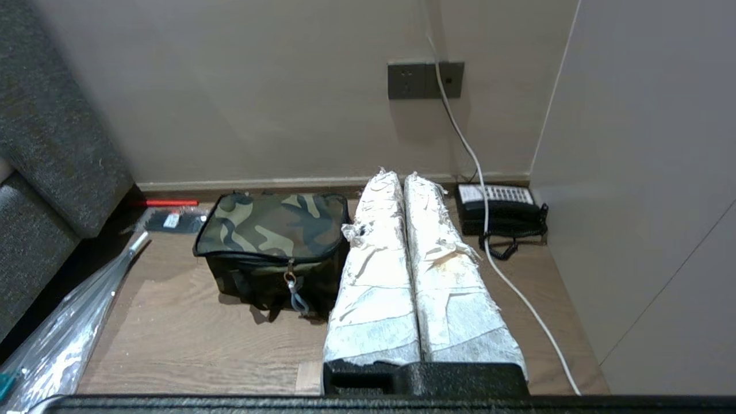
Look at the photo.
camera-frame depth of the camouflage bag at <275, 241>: 77 centimetres
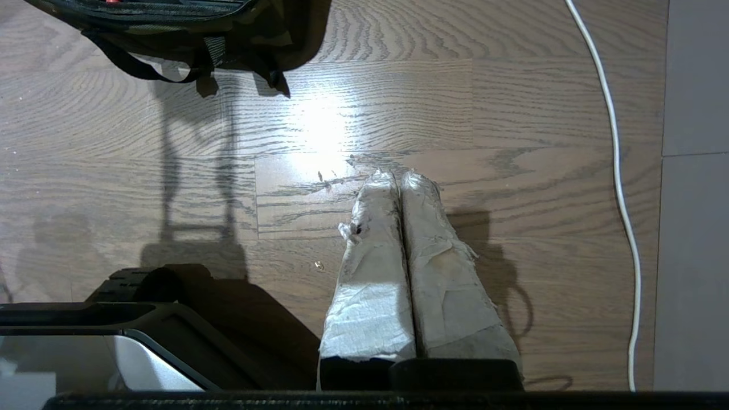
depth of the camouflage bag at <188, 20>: 38 centimetres
